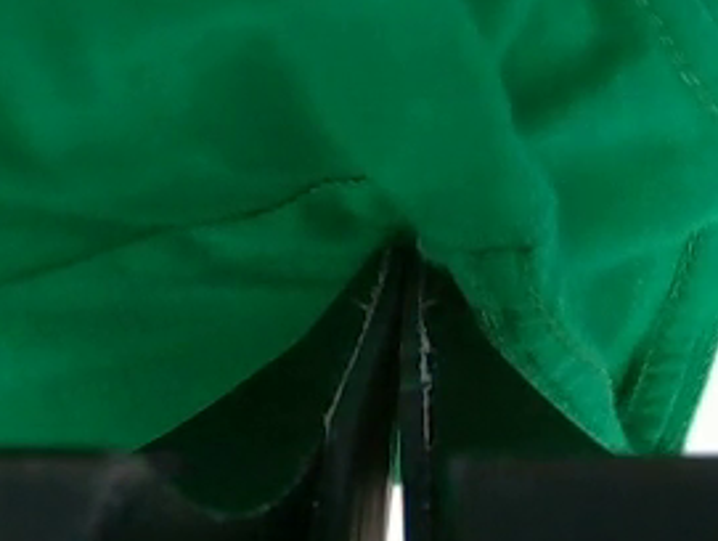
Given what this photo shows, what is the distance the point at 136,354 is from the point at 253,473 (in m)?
0.08

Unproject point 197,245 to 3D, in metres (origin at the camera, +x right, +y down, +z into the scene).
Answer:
(-0.021, -0.004, 0.141)

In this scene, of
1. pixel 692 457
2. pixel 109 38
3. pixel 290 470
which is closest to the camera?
pixel 692 457

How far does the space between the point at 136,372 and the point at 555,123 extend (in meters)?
0.07

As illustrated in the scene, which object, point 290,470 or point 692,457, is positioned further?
point 290,470

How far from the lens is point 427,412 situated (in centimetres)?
9.1

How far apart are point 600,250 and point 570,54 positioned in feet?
0.09

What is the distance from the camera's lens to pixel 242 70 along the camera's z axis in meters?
0.13

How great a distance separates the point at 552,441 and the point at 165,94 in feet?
0.22

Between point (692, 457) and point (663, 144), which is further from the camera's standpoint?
point (663, 144)

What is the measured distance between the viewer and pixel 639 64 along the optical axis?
0.413 feet

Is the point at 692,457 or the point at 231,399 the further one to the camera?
the point at 231,399

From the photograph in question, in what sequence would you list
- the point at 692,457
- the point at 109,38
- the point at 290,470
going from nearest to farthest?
the point at 692,457, the point at 290,470, the point at 109,38

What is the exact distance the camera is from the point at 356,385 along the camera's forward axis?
3.84 inches

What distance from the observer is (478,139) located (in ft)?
0.42

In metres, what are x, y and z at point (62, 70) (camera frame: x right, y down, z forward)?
(-0.036, -0.024, 0.127)

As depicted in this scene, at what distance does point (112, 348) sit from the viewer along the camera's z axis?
5.84 inches

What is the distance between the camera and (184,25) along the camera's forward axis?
0.12 m

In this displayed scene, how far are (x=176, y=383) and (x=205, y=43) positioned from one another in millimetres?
51

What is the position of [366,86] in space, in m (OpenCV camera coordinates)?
(0.001, -0.022, 0.125)

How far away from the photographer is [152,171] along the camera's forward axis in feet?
0.44

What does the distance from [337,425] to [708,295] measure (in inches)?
3.14

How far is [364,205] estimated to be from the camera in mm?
136
